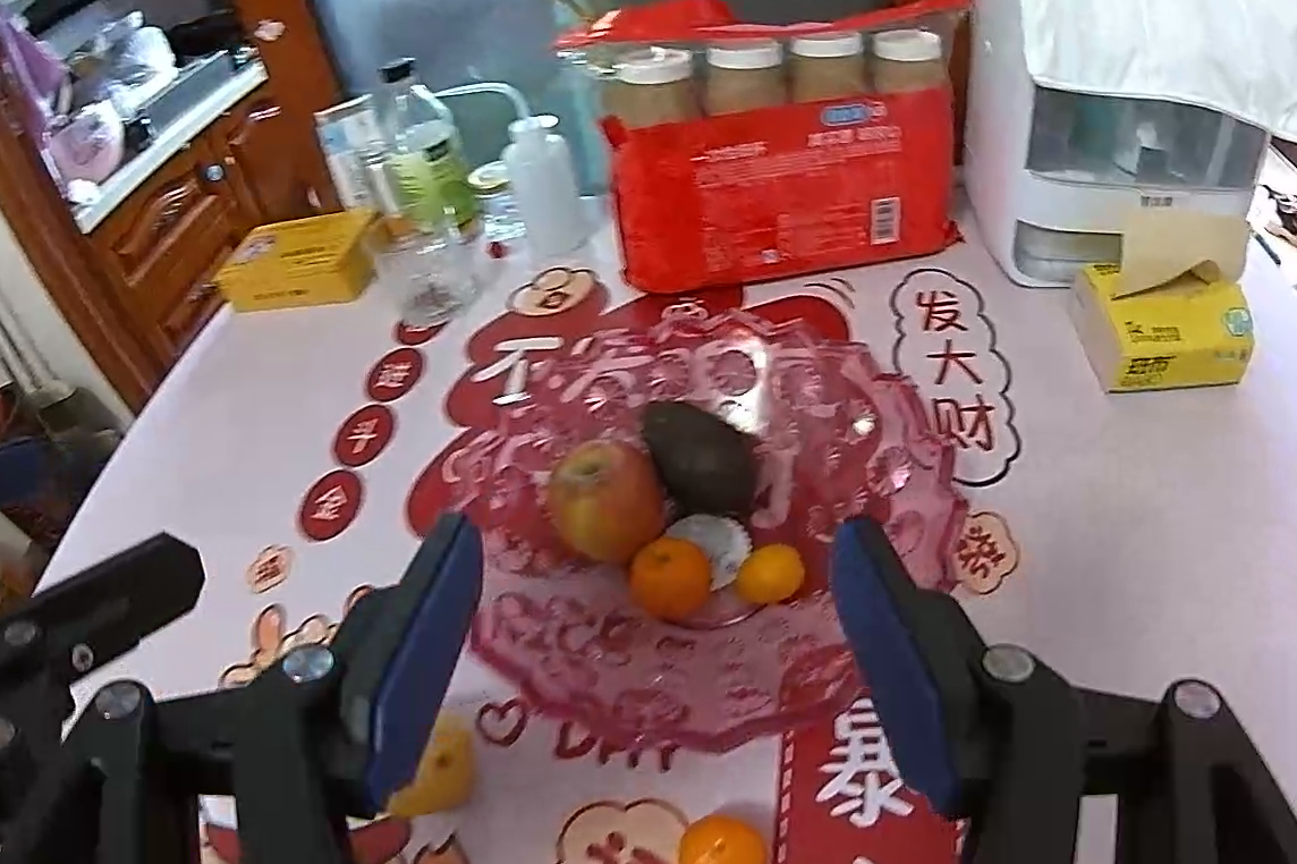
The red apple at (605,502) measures 6.4 centimetres across.
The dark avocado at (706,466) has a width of 6.2 centimetres.
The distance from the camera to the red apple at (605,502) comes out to 35.8 centimetres.
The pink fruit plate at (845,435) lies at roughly 40.3 centimetres from the camera.
